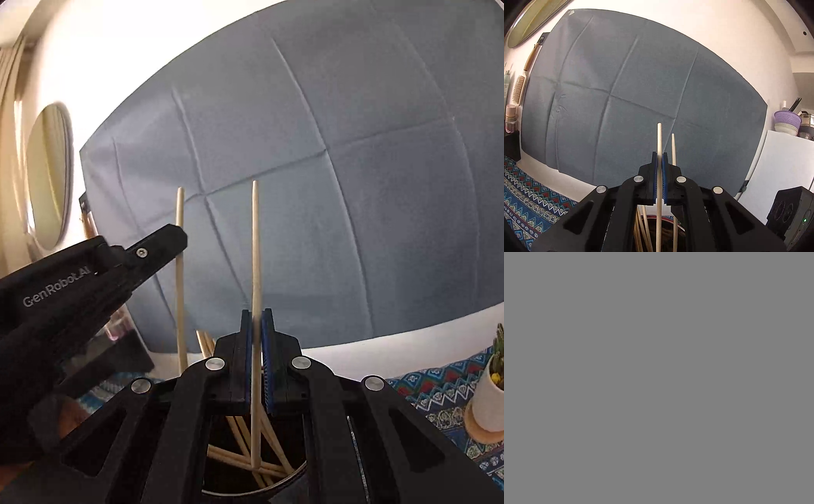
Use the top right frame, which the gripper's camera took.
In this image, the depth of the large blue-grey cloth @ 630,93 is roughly 32.2 cm.
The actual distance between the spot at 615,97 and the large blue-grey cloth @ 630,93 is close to 4.2 cm.
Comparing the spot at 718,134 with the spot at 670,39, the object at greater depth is the spot at 718,134.
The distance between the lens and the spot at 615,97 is 31.3 cm.
